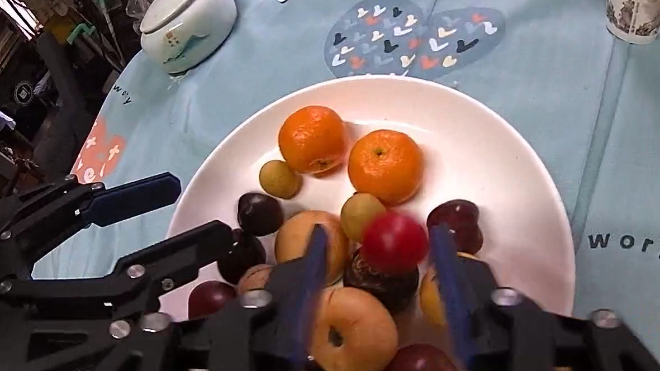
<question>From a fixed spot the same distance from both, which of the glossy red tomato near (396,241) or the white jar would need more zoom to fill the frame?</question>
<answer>The glossy red tomato</answer>
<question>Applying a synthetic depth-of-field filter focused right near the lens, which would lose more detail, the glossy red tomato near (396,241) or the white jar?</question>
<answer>The white jar</answer>
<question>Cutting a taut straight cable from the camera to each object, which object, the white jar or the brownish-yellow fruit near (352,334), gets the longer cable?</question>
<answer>The white jar</answer>
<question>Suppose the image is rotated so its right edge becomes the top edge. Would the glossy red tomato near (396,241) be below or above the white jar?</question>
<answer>Above</answer>
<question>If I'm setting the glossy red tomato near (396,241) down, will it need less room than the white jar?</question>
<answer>Yes</answer>
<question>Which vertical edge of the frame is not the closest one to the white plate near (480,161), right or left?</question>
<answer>Left</answer>
